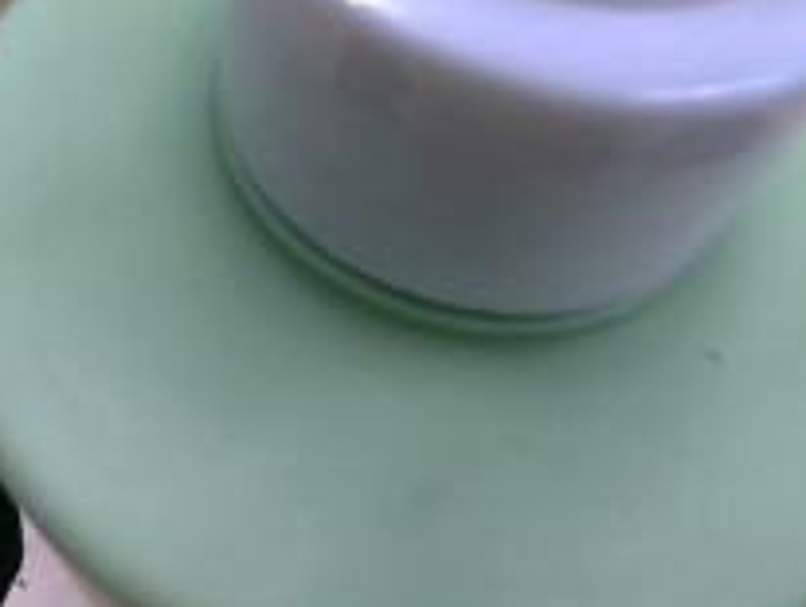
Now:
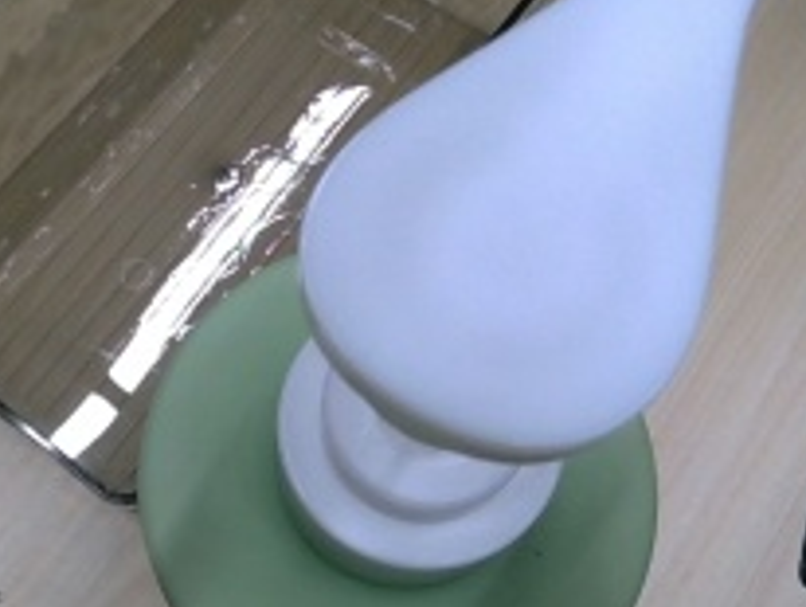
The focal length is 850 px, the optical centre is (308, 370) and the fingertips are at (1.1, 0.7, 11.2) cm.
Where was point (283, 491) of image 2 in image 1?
[218, 130]
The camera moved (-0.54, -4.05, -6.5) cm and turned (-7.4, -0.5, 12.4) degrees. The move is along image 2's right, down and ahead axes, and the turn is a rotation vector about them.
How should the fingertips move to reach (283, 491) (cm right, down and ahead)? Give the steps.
In image 1: (218, 130)
Lens distortion: small
Without the rotation = (218, 130) rotated by (7.4, 0.5, -12.4) degrees = (158, 33)
Shift in y = 33 - 491 = -458 px
Pixels from centre = 33 - 370 = -337 px
Depth = (focal length * move down - pixels from centre * move ahead) / shift = (850 * (-4.05) - (-337) * (-6.5)) / (-458) = (-3442.5 - 2190.5) / (-458) = -5633 / (-458) = 12.3 cm
Right of the camera = (x - centre x) * depth / focal length = (283 - 308) * 12.3 / 850 = -0.4 cm
Down from the camera = (y - centre y) * depth / focal length = (491 - 370) * 12.3 / 850 = 1.8 cm
Offset = (right, down, depth) - fingertips = (-0.4, 1.8, 12.3) - (1.1, 0.7, 11.2) = (-1.5, 1.1, 1.1) cm
Between the fingers? maybe
